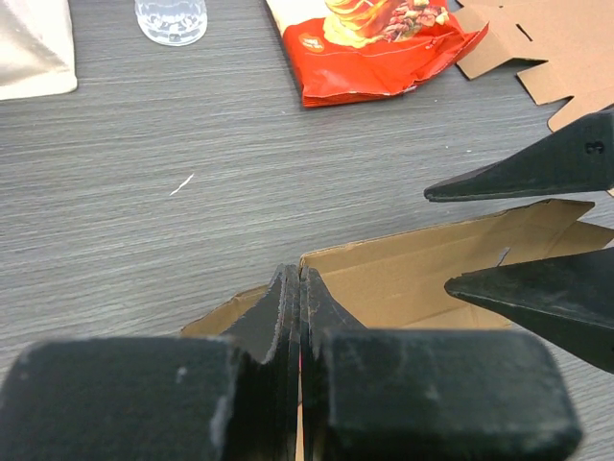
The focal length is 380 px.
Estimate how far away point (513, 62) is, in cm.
41.6
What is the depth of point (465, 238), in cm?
19.7
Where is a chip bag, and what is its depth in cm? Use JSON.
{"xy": [355, 50], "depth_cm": 36.4}
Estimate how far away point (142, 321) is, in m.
0.24
